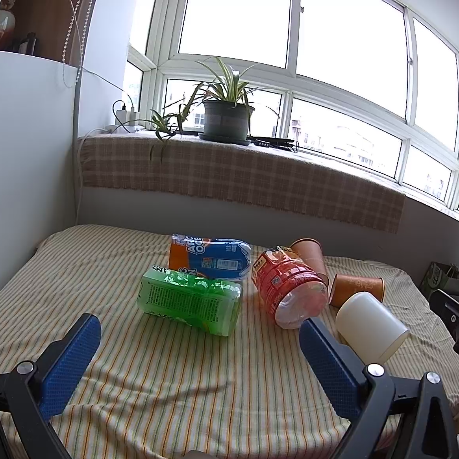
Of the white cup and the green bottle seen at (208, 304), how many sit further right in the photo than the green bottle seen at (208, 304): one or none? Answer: one
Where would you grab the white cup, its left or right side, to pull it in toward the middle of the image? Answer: left
